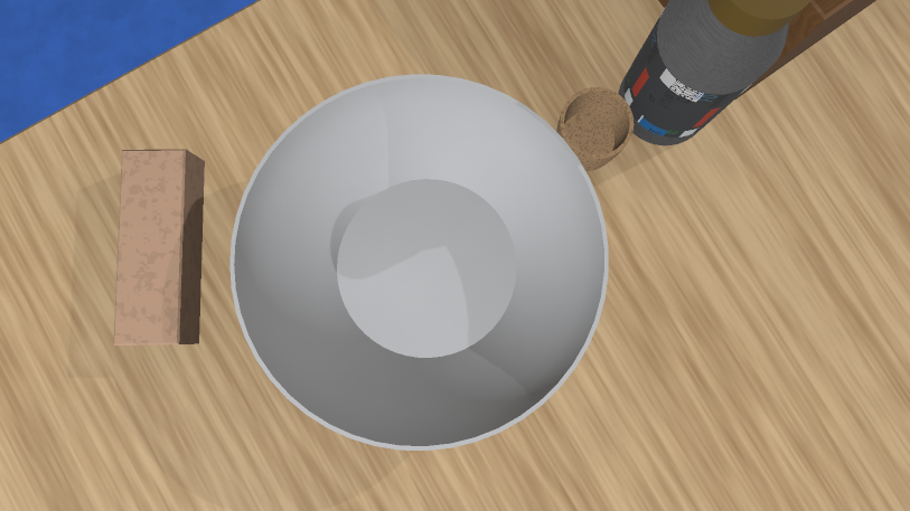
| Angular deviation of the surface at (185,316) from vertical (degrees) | 1 |
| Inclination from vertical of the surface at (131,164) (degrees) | 90 |
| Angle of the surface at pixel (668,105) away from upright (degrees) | 0 |
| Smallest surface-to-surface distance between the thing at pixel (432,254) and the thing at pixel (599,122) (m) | 0.014 |
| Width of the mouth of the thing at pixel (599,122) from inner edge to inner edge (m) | 0.028 |
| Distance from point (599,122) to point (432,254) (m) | 0.098 |
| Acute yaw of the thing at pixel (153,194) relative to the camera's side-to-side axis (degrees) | 89 |
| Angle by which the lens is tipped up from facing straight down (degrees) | 6 |
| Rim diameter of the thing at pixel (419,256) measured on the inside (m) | 0.142 |
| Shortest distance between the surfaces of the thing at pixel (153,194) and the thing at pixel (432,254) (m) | 0.039 |
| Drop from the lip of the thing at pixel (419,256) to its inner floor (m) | 0.045 |
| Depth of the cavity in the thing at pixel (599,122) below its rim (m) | 0.027 |
